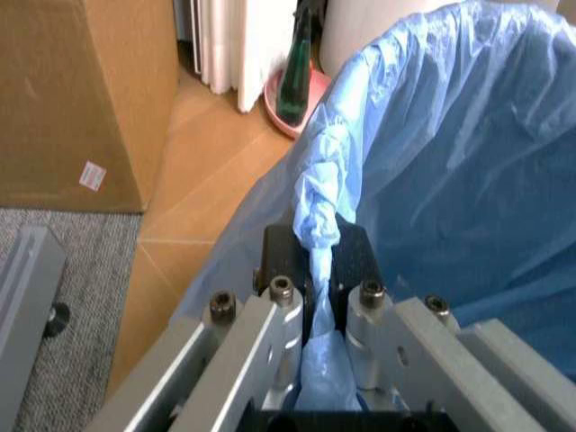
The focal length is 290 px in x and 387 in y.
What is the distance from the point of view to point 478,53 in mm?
154

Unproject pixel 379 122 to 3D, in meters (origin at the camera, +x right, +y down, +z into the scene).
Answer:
(0.053, -0.041, 0.164)

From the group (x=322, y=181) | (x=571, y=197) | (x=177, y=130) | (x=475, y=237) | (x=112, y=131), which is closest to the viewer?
(x=322, y=181)

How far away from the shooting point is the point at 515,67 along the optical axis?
161 millimetres

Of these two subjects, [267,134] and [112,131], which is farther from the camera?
[267,134]

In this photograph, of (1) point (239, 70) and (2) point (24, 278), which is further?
(1) point (239, 70)

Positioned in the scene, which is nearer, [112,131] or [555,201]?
[555,201]

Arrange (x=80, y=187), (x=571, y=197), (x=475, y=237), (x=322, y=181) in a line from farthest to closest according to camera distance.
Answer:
(x=80, y=187)
(x=475, y=237)
(x=571, y=197)
(x=322, y=181)

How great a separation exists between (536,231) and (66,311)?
570 millimetres

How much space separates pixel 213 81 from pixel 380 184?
604mm

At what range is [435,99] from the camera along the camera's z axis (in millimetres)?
164

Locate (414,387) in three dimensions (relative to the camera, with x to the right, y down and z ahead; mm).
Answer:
(32, 31, 71)

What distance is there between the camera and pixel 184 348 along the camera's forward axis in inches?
2.90

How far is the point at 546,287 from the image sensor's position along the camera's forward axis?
0.666ft

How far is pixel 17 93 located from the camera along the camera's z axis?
37.1 centimetres

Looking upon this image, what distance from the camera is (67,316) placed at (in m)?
0.441

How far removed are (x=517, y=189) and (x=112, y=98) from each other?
1.471ft

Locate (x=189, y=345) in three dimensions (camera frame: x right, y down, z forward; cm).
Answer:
(-2.5, 2.4, 7.5)

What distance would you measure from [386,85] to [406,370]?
0.367ft

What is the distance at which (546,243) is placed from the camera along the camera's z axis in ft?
0.652

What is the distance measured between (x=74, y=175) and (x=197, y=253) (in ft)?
0.703

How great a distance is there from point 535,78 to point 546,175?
53 mm

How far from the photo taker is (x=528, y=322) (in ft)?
0.690
